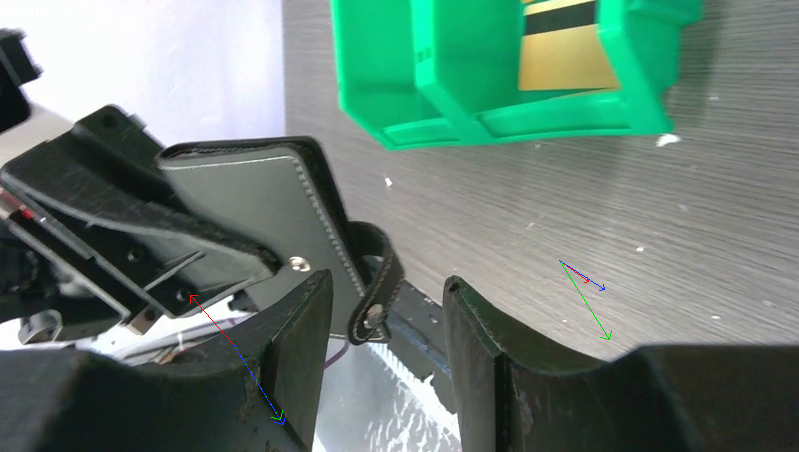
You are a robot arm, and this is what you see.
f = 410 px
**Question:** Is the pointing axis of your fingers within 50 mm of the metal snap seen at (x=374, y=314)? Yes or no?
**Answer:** Yes.

